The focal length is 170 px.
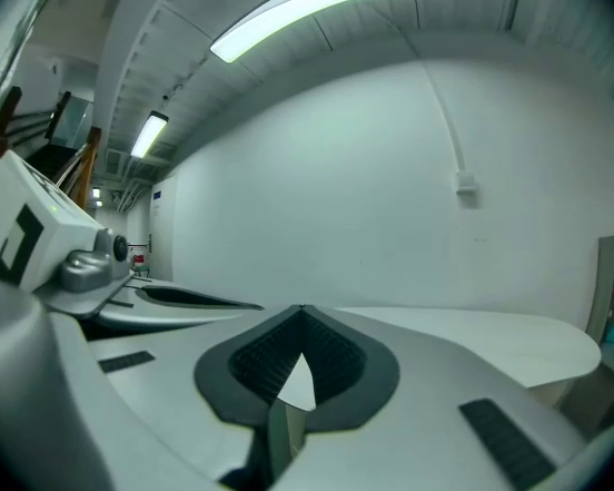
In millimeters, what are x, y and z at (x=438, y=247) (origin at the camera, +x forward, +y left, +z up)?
(655, -601, -23)

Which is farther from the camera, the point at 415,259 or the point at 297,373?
the point at 415,259

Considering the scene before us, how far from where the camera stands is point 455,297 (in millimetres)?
617

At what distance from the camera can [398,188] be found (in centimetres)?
72.7

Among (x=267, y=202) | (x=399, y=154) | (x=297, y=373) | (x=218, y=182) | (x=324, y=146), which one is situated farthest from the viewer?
(x=218, y=182)

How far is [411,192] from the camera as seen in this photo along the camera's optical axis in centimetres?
70.1

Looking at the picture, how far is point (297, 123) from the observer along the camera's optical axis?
3.198 feet

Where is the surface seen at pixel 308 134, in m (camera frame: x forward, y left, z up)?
(0.940, -0.011, 0.714)

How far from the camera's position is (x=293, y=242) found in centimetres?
102.7

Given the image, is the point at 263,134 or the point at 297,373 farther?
the point at 263,134

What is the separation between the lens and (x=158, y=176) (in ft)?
8.336

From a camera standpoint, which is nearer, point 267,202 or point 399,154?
point 399,154

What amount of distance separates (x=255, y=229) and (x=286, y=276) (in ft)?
1.353

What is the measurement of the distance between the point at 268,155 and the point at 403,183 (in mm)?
923

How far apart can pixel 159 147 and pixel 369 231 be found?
10.992ft

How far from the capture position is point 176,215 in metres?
1.949

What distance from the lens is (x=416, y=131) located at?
2.135ft

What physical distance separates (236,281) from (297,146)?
1124mm

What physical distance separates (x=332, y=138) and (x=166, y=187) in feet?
9.153

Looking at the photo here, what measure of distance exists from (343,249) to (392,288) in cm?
31.5

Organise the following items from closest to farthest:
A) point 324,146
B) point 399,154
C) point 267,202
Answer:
point 399,154 → point 324,146 → point 267,202

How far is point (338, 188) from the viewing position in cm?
87.3

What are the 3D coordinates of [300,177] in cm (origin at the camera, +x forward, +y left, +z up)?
(98.1, 3.8, 41.9)
